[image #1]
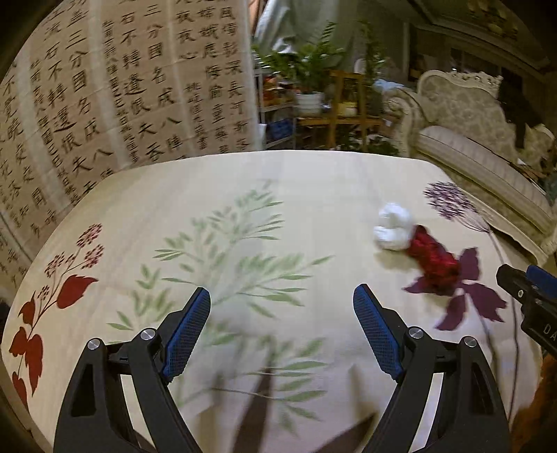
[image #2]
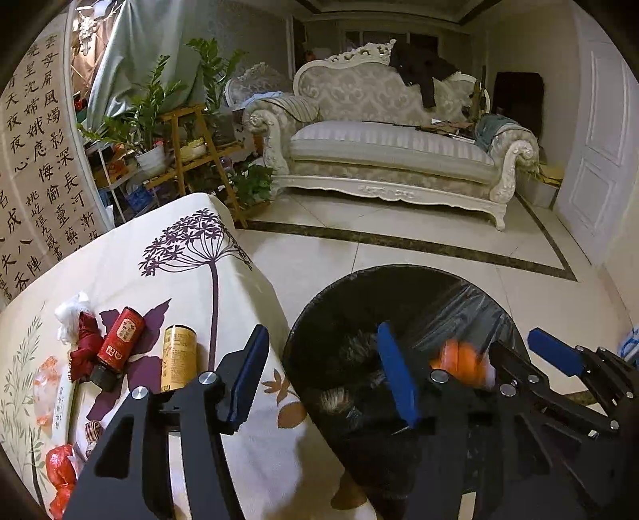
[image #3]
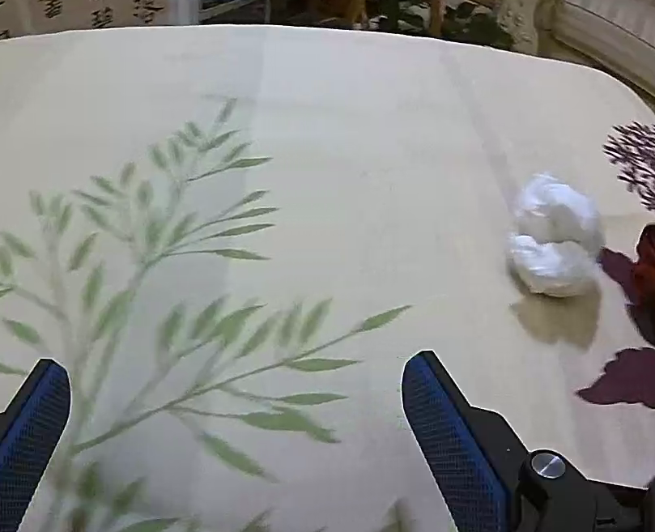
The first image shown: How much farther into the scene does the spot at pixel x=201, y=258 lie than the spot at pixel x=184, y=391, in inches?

The spot at pixel x=201, y=258 is farther by 3.5 in.

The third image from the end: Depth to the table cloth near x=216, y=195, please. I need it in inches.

It's roughly 10.8 in from the lens.

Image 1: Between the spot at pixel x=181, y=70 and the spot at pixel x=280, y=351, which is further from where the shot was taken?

It's the spot at pixel x=181, y=70.

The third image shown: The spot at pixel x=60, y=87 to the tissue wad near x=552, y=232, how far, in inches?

Approximately 10.9 in.

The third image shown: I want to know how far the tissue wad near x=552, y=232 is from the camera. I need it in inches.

Around 6.9 in.

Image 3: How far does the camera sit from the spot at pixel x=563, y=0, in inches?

Approximately 48.9 in.

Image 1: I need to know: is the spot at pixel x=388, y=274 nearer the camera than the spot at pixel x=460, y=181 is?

Yep.

